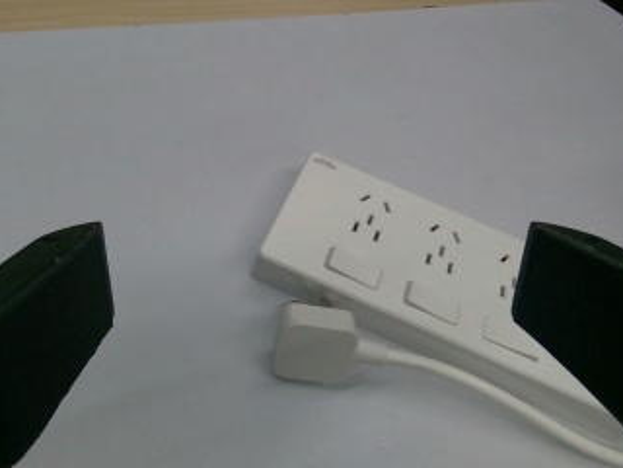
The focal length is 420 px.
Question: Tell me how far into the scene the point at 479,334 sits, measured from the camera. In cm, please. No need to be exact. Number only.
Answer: 22

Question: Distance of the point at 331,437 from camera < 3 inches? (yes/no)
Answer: no

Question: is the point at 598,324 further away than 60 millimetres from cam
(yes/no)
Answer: yes

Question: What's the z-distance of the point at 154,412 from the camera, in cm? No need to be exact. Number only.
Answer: 18

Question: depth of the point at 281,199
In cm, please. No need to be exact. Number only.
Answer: 27

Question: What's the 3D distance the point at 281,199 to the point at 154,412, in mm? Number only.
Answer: 140

